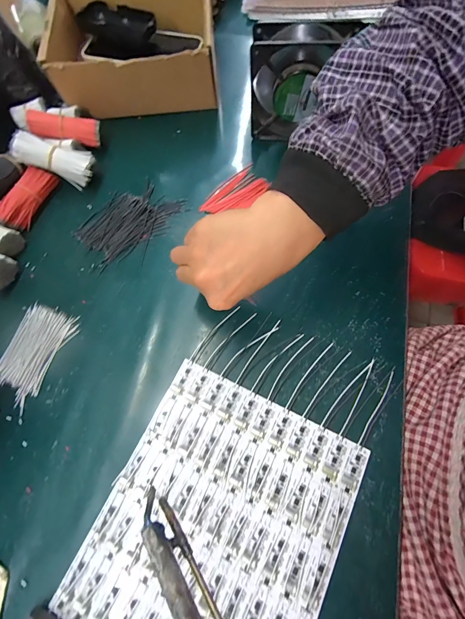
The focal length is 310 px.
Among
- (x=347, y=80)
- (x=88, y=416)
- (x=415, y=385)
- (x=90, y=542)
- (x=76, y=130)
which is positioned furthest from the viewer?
(x=76, y=130)

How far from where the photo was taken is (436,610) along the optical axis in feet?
0.954

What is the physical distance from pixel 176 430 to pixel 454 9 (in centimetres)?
38.1

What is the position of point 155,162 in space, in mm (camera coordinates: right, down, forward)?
(-106, -204, 433)

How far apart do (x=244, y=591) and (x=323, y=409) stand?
162 millimetres

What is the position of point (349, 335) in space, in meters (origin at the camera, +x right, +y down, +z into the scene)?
(0.124, 0.028, 0.330)

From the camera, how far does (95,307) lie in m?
0.360

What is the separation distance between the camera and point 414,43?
20.8 centimetres

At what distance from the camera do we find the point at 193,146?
45.1 cm

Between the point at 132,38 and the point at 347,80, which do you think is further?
the point at 132,38

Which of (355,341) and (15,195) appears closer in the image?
(355,341)

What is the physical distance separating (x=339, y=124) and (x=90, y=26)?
1.550 feet

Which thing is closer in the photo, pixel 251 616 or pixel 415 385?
pixel 251 616

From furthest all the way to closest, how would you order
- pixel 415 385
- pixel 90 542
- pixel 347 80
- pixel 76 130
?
pixel 76 130, pixel 415 385, pixel 90 542, pixel 347 80

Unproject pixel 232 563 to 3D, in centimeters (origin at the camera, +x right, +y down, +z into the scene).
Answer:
(0.0, 21.4, 26.3)

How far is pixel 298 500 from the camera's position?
0.278 metres

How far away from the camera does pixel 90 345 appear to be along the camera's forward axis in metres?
0.345

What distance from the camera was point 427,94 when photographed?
207 millimetres

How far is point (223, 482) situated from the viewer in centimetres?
28.6

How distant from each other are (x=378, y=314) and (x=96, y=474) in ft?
1.069

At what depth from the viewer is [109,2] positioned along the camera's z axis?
0.463 m

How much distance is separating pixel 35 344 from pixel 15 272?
99 mm

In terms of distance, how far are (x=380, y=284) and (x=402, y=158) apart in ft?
0.525
